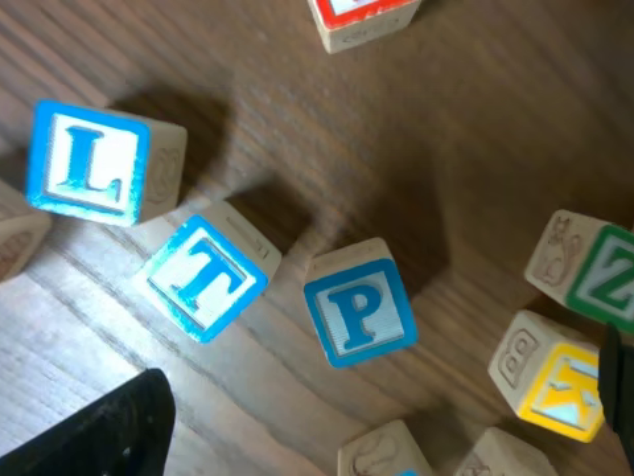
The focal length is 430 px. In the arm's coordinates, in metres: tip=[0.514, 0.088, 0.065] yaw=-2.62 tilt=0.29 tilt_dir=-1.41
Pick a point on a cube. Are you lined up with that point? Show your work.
Cube: pixel (357, 299)
Spot straight below the gripper: (362, 329)
Gap right in the picture ≈ -0.002 m
Gap up in the picture ≈ 0.009 m
Picture right, in the arm's axes = (cos(yaw), sin(yaw)) = (cos(-2.62), sin(-2.62)) = (-0.867, -0.498)
Picture up, in the arm's axes = (-sin(yaw), cos(yaw)) = (0.498, -0.867)
Move = gap right × picture right + gap up × picture up = -0.002 × (-0.867, -0.498) + 0.009 × (0.498, -0.867) = (0.006, -0.007) m
New position = tip + move = (0.514, 0.088) + (0.006, -0.007) = (0.520, 0.081) m
Distance to move = √(0.006² + (-0.007)²) = 0.009 m
Lined up (within 0.02 m)? 0.009 < 0.02, so yes
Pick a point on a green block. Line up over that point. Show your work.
Green block: pixel (618, 288)
Spot straight below the gripper: (362, 329)
Gap right in the picture ≈ 0.083 m
Gap up in the picture ≈ 0.011 m
Picture right, in the arm's axes = (cos(yaw), sin(yaw)) = (cos(-2.62), sin(-2.62)) = (-0.867, -0.498)
Picture up, in the arm's axes = (-sin(yaw), cos(yaw)) = (0.498, -0.867)
Move = gap right × picture right + gap up × picture up = 0.083 × (-0.867, -0.498) + 0.011 × (0.498, -0.867) = (-0.066, -0.051) m
New position = tip + move = (0.514, 0.088) + (-0.066, -0.051) = (0.448, 0.037) m
Distance to move = √((-0.066)² + (-0.051)²) = 0.083 m
Already lined up (within 0.02 m)? 0.083 ≥ 0.02, so no
